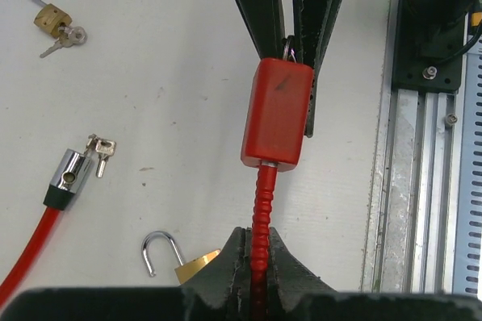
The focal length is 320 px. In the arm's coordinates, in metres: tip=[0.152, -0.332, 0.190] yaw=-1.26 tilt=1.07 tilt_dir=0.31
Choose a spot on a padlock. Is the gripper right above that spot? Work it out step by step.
Padlock: at (182, 273)
Spot straight below the gripper: (258, 235)
Offset right in the picture ~ -0.078 m
Offset up in the picture ~ -0.026 m
Picture right, in the arm's axes = (cos(yaw), sin(yaw)) = (cos(-1.26), sin(-1.26)) = (0.306, -0.952)
Picture up, in the arm's axes = (-sin(yaw), cos(yaw)) = (0.952, 0.306)
Move = offset right * picture right + offset up * picture up = -0.078 * (0.306, -0.952) + (-0.026) * (0.952, 0.306) = (-0.049, 0.066) m
Target = tip + move = (0.152, -0.332) + (-0.049, 0.066) = (0.103, -0.266) m
Distance to move = sqrt((-0.049)**2 + 0.066**2) = 0.082 m
Lined up (within 0.02 m)? 0.082 >= 0.02, so no
